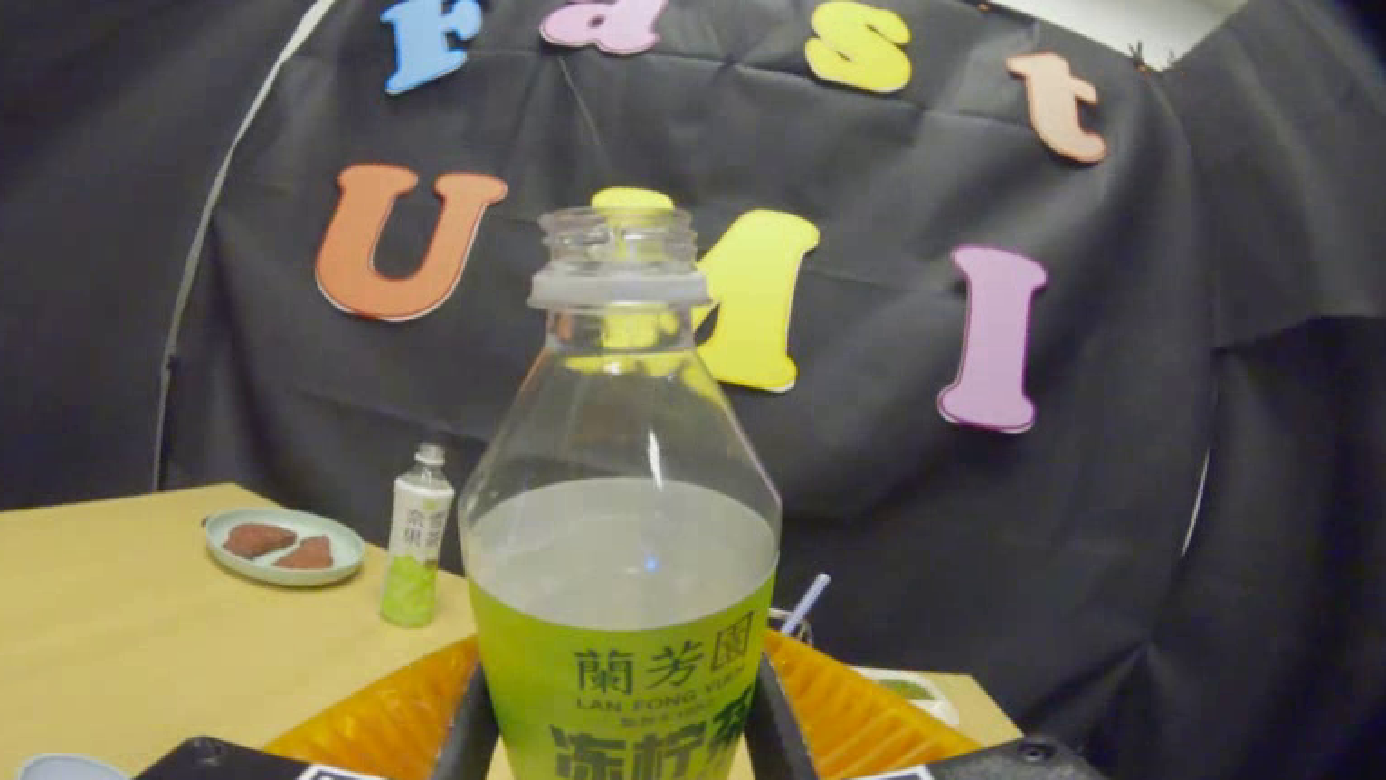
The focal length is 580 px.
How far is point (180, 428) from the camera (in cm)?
87.3
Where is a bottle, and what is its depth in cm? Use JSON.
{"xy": [623, 505], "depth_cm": 9.5}
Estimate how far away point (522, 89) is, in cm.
83.4
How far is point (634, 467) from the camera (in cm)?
9.7
